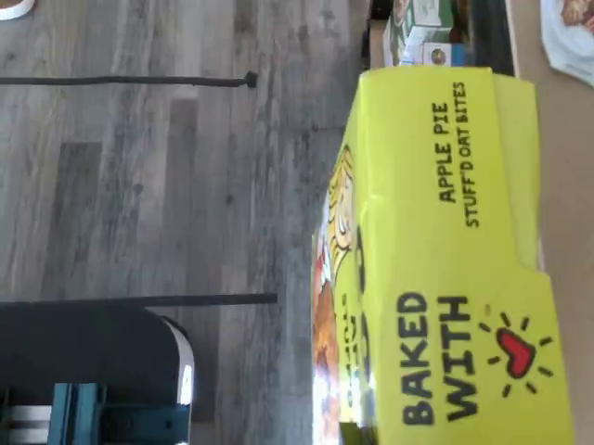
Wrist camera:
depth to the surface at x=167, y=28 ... 1.210 meters
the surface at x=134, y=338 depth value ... 0.660 meters
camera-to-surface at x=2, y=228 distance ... 1.054 meters
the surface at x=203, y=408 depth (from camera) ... 0.948 meters
